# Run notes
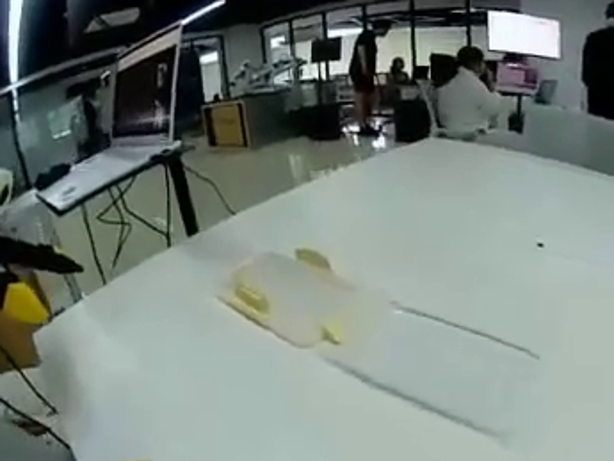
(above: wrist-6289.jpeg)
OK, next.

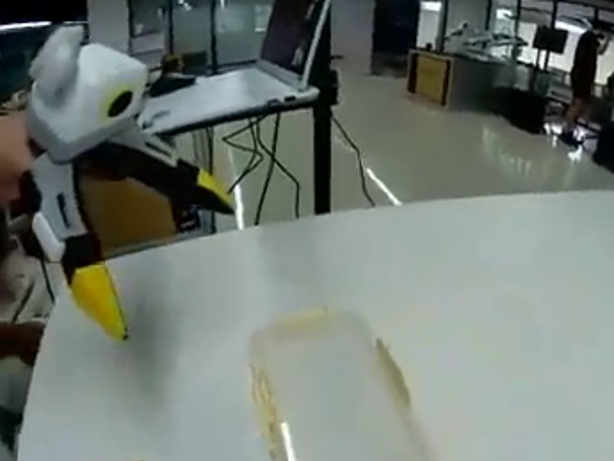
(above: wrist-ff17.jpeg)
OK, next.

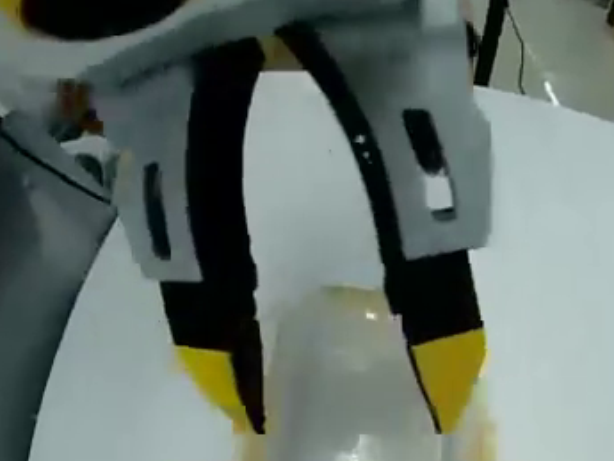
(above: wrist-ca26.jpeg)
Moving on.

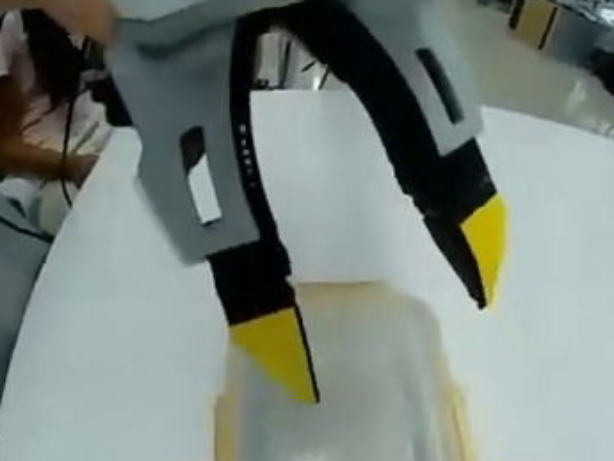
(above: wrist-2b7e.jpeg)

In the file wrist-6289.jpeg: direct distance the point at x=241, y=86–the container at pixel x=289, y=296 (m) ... 5.5
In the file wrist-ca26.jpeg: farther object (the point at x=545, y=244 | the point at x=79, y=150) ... point at x=79, y=150
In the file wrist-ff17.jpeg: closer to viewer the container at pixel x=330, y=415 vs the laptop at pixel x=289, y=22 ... container
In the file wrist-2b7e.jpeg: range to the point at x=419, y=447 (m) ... 0.2
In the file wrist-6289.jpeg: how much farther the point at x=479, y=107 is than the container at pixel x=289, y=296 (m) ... 1.7
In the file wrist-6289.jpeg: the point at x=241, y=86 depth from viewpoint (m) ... 5.3
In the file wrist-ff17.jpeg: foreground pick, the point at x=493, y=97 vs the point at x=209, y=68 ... point at x=493, y=97
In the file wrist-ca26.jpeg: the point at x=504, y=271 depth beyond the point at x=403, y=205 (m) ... 0.2
